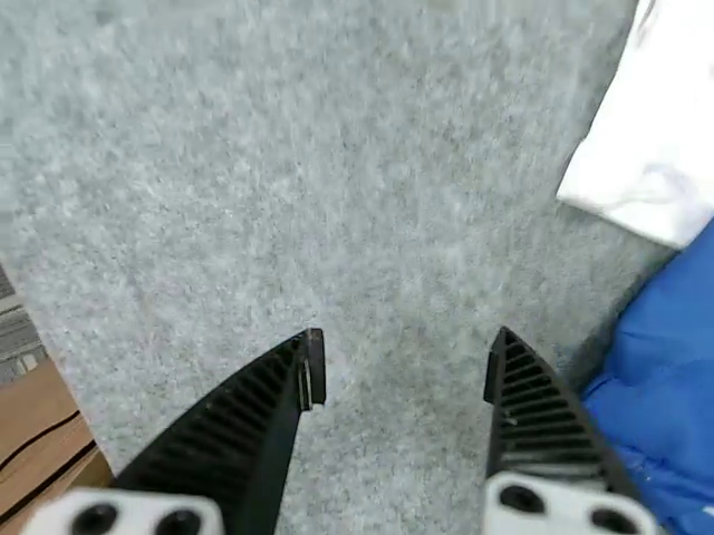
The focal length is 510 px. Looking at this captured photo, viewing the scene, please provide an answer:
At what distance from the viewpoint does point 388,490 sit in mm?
200

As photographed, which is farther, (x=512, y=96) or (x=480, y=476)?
(x=480, y=476)

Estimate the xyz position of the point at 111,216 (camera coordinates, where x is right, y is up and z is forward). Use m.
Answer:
(-0.083, 0.016, 0.180)

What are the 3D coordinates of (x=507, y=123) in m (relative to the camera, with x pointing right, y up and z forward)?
(0.055, 0.046, 0.170)

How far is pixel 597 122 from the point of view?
163 millimetres

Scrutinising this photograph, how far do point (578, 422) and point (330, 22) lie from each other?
0.451 feet

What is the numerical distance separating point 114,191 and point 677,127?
190 mm

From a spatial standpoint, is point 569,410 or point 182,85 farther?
point 182,85

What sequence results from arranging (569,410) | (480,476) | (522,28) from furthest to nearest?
(480,476), (522,28), (569,410)

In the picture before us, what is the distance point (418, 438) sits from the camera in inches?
7.68

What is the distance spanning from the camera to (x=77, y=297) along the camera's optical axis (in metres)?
0.19

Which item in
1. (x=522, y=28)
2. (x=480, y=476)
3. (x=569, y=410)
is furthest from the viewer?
(x=480, y=476)

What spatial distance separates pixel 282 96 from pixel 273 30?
0.02 metres

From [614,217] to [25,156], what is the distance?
205mm

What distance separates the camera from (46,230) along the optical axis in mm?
182

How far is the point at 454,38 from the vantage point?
0.17 meters

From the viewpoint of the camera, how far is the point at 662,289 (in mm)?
163

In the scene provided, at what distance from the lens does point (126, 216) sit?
0.591 ft

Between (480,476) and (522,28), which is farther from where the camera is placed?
(480,476)

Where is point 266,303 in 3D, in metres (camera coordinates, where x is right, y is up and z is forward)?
(-0.029, -0.015, 0.185)

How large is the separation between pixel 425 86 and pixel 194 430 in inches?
5.07

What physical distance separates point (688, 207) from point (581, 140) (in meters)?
0.04

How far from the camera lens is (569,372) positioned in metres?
0.19
